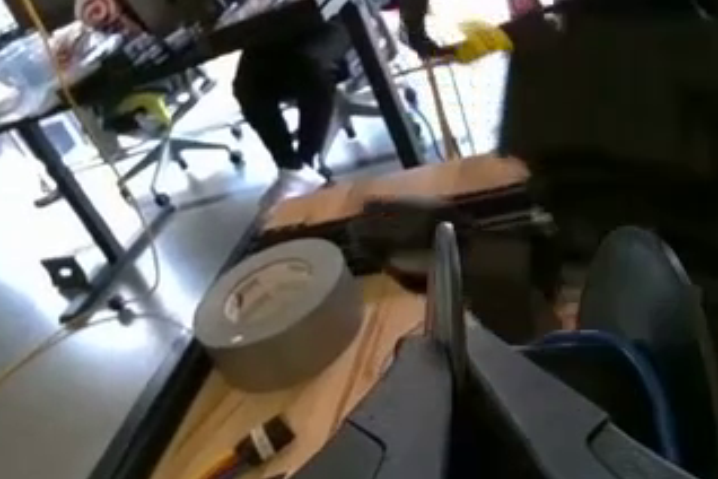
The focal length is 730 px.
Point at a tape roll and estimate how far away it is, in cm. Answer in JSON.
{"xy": [281, 310], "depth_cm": 57.3}
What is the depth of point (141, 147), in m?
3.641
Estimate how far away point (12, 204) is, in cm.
419.0
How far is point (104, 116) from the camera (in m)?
3.509
